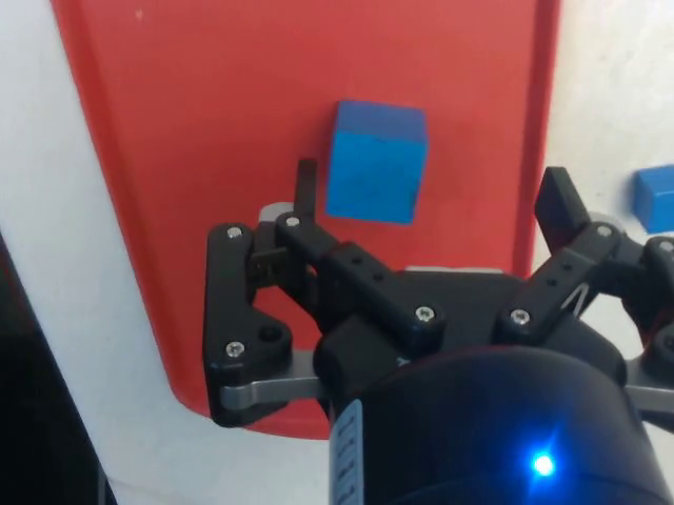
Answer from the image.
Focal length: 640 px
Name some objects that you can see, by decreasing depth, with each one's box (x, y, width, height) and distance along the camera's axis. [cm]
- red tray: [53, 0, 506, 415]; 37.4 cm
- blue cube: [326, 101, 103, 123]; 30.7 cm

